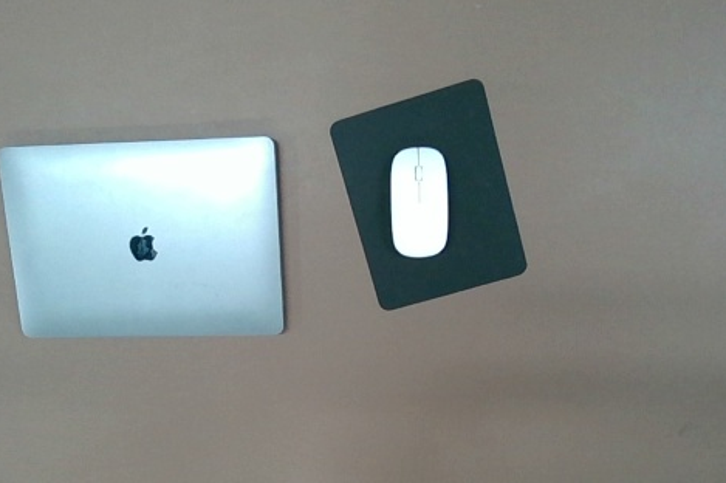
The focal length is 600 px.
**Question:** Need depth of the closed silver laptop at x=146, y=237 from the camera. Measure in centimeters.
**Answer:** 65.1 centimeters or so.

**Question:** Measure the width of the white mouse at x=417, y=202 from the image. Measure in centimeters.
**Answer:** Looks like 5.9 centimeters.

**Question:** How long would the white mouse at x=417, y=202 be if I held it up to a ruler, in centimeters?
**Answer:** That's around 11.2 centimeters.

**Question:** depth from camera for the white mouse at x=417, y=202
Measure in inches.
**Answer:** The depth is 24.2 inches.

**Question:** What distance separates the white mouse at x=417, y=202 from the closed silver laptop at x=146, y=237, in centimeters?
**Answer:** Approximately 29.5 centimeters.

